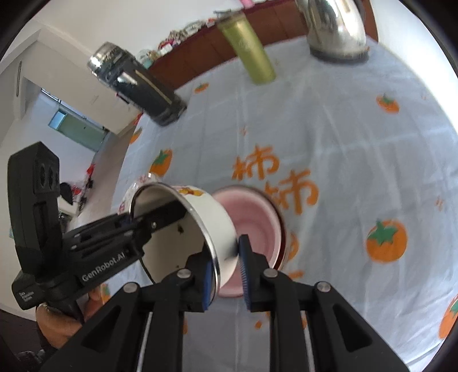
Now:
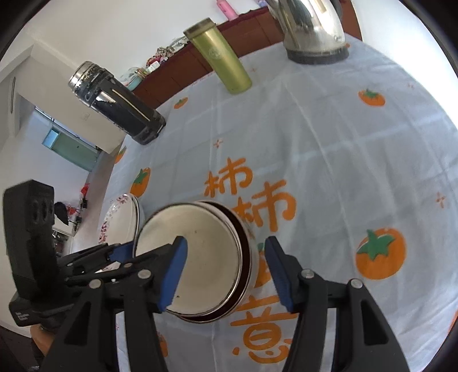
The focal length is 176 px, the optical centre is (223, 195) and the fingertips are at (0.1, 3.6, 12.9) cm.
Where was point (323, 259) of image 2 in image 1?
[338, 241]
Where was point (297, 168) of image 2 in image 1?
[319, 161]
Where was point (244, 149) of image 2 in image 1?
[271, 138]
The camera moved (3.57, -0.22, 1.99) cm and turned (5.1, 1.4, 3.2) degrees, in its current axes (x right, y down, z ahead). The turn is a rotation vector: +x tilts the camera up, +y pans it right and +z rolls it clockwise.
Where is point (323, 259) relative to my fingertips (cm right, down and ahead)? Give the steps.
Same point in image 1: (338, 241)
Lens distortion: too large to triangulate
Estimated depth ≈ 15.0 cm
Right of the camera ≈ 10.1 cm
Down from the camera ≈ 6.4 cm
Offset = (right, down, depth) - fingertips = (10.1, 6.4, 15.0) - (0.1, 3.6, 12.9) = (10.0, 2.8, 2.1) cm
Between the fingers? no
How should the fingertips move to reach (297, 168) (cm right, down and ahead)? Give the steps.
Same point in image 1: (319, 161)
Lens distortion: too large to triangulate
Estimated depth ≈ 20.4 cm
Right of the camera ≈ 9.2 cm
Down from the camera ≈ -3.4 cm
Offset = (right, down, depth) - fingertips = (9.2, -3.4, 20.4) - (0.1, 3.6, 12.9) = (9.1, -7.0, 7.5) cm
Between the fingers? no
